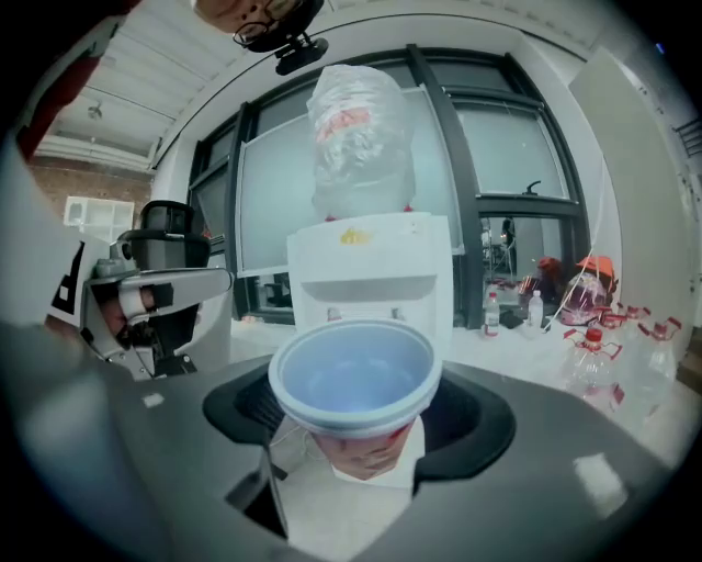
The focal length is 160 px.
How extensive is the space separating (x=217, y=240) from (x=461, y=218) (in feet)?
6.066

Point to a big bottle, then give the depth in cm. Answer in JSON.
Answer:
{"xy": [359, 136], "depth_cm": 29.4}

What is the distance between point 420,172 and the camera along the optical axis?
0.850 m

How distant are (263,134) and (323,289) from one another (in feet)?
5.567

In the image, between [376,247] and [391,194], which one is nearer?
[376,247]

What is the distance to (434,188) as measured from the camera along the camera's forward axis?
0.839 metres

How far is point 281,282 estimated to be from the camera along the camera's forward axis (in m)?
1.222

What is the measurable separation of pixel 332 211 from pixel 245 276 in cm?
124.5

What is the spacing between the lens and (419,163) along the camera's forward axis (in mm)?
843

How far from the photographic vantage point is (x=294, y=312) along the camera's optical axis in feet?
1.055

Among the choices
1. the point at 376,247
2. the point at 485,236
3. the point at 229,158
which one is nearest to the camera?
the point at 376,247

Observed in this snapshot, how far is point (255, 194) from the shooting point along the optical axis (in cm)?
115.6

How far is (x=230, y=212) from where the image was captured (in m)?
1.158

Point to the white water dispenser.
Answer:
(373, 274)

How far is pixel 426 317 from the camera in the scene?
284 millimetres

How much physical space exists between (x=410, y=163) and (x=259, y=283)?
4.516 ft

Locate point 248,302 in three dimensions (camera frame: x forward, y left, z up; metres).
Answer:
(1.283, 0.908, -0.223)

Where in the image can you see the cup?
(357, 384)

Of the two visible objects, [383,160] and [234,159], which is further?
[234,159]

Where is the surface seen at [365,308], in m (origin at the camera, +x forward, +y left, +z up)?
(0.318, -0.024, -0.063)
